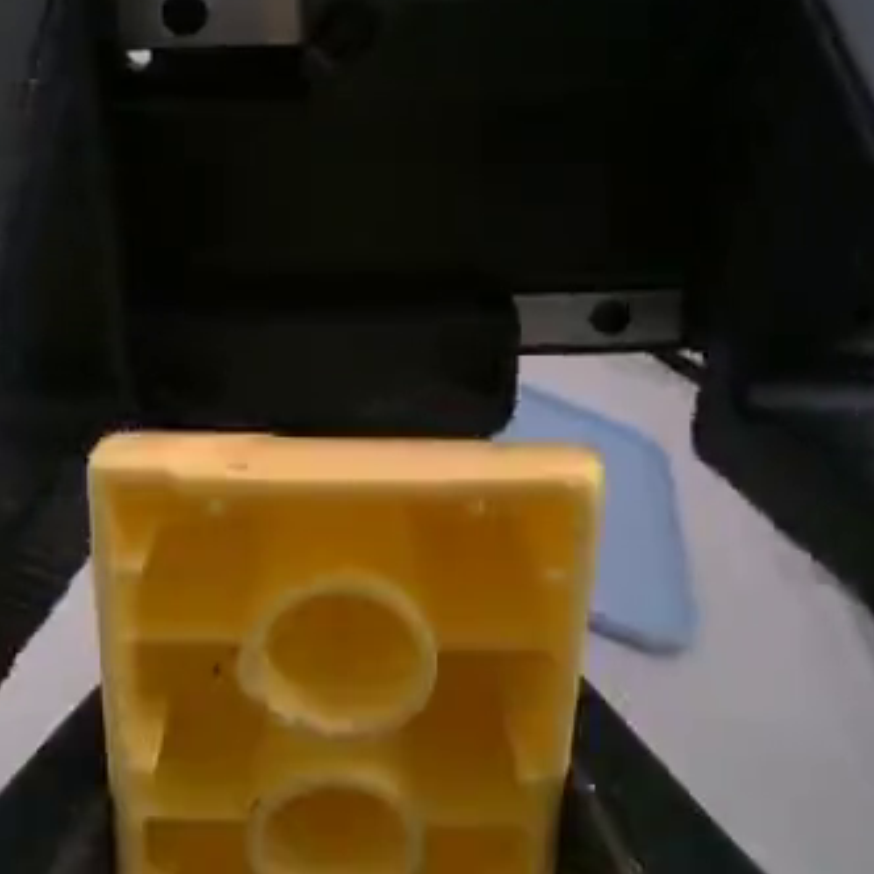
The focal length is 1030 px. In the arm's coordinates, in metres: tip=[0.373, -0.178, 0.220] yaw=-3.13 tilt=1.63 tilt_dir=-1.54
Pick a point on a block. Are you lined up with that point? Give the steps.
Block: pixel (343, 688)
Where the gripper would land if lowered straight down: below the image
Gap right in the image ≈ -0.004 m
Gap up in the image ≈ -0.018 m (as if seen from straight overhead; perspective puts the point's pixel above the landing spot)
Image right, in the arm's axes = (cos(yaw), sin(yaw)) = (cos(-3.13), sin(-3.13)) = (-1.000, -0.012)
Image up, in the arm's axes = (-sin(yaw), cos(yaw)) = (0.012, -1.000)
Move = gap right × image right + gap up × image up = -0.004 × (-1.000, -0.012) + (-0.018) × (0.012, -1.000) = (0.004, 0.018) m
Goal = tip + move = (0.373, -0.178) + (0.004, 0.018) = (0.377, -0.160) m
Distance to move = √(0.004² + 0.018²) = 0.018 m
Lined up (within 0.02 m)? 0.018 < 0.02, so yes
